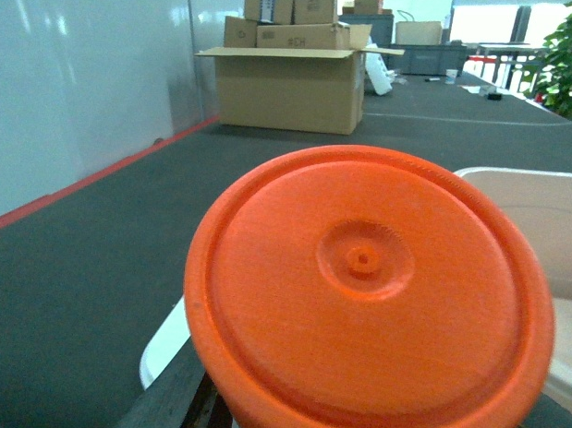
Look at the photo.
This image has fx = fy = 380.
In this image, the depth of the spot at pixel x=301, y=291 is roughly 6.2 cm.
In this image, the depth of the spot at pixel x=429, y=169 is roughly 6.8 cm.
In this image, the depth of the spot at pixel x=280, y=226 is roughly 6.4 cm.
